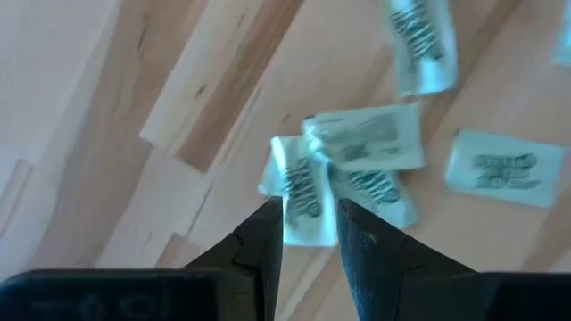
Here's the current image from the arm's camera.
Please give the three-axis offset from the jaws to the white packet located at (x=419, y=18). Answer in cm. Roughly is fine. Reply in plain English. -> To get to the white packet located at (x=419, y=18): 6 centimeters right, 8 centimeters up and 7 centimeters forward.
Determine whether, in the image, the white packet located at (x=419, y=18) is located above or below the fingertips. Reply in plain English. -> In the image, the white packet located at (x=419, y=18) is above the fingertips.
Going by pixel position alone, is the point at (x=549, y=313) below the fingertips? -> Yep.
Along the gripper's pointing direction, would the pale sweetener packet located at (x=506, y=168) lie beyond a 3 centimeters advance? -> yep
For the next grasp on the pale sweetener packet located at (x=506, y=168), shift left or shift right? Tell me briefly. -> right
